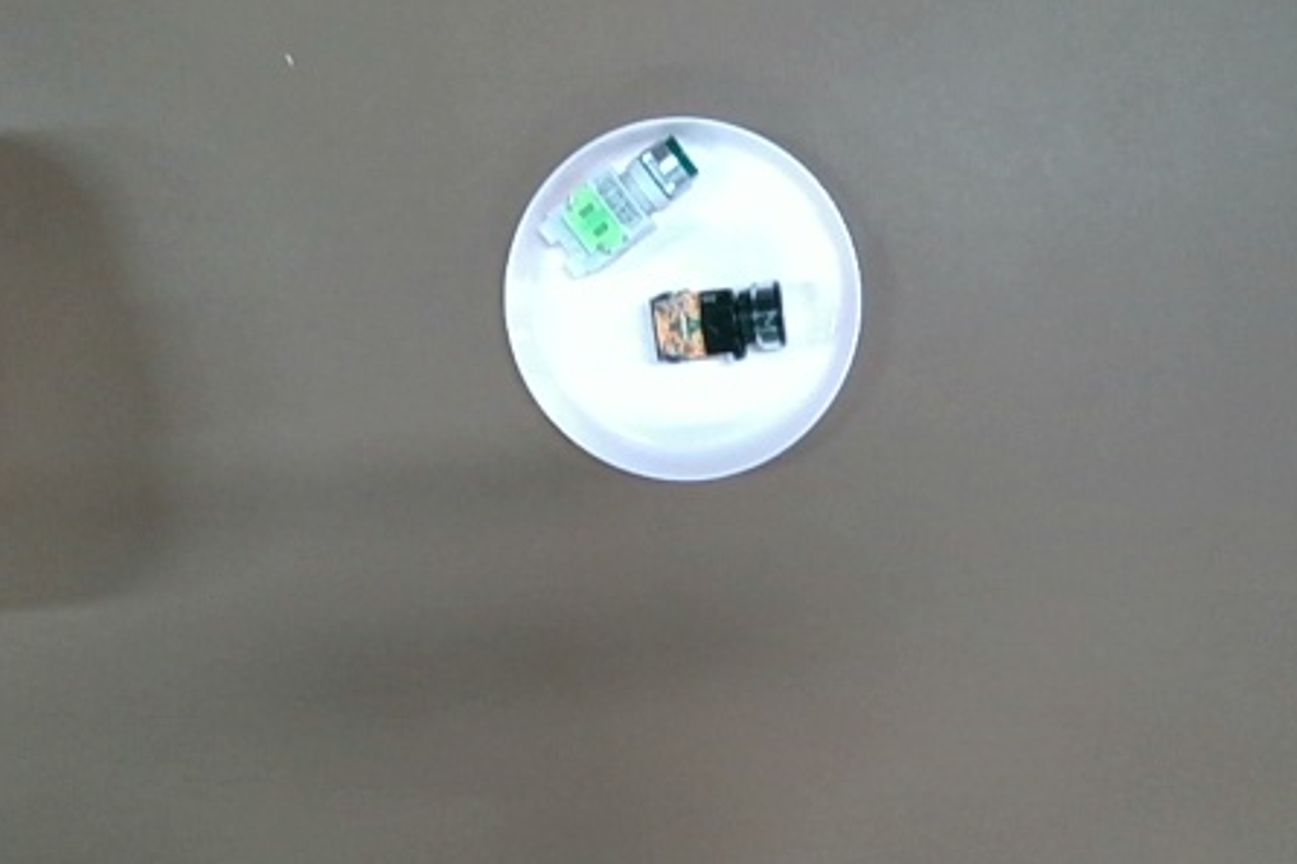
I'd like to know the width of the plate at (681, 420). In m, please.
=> Something like 0.185 m.
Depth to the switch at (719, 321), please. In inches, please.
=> It's about 22.5 in away.
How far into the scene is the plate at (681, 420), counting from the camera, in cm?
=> About 60.5 cm.
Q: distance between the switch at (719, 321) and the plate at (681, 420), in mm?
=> I get 62 mm.
